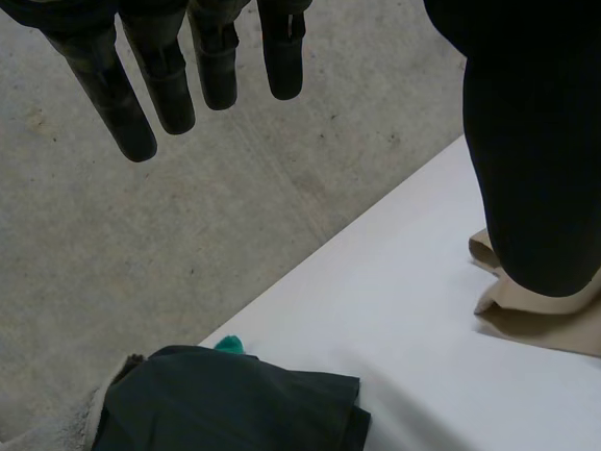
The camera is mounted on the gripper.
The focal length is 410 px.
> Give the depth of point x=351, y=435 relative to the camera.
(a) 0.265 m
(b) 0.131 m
a
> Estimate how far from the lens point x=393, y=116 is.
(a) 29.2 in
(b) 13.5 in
a
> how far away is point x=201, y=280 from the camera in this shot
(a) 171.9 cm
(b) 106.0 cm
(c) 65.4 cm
c
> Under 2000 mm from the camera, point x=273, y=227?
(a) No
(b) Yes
b
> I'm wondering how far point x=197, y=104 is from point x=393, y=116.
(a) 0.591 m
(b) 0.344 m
b
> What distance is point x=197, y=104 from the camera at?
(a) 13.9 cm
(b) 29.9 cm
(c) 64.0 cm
c
